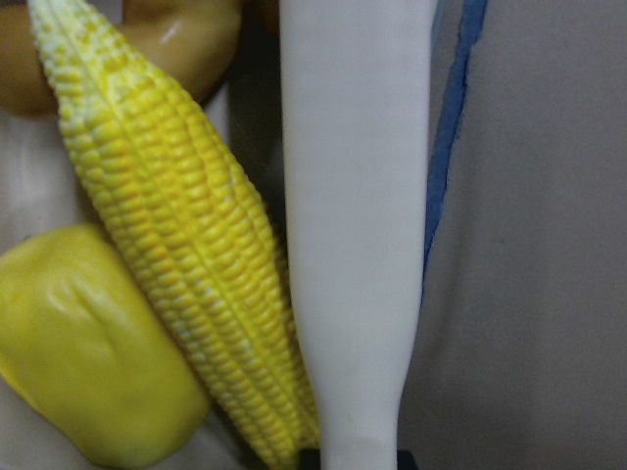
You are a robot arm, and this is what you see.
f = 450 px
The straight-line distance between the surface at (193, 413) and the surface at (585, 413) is 7 in.
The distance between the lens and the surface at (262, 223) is 5 in.
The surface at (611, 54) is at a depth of 7 in.
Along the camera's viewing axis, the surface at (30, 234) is 7 in out.
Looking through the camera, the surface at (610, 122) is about 7 in away.
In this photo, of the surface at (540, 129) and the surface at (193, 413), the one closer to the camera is the surface at (193, 413).
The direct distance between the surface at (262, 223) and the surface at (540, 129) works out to 5 in.
